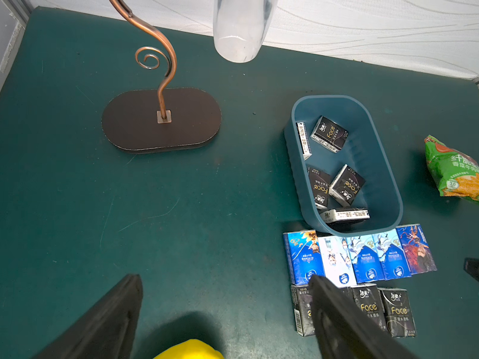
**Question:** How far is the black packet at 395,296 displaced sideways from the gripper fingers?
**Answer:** Right: 27.5cm

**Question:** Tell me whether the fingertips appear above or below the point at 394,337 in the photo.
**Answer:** Above

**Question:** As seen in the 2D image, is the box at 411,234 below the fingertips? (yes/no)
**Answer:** No

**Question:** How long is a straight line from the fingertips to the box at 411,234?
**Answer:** Approximately 42.4cm

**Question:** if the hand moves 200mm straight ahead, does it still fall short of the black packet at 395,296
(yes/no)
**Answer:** No

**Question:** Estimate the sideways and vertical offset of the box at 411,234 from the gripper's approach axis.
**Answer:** Right: 33.0cm; down: 16.3cm

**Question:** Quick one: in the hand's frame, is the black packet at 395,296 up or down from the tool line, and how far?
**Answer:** Down: 22.4cm

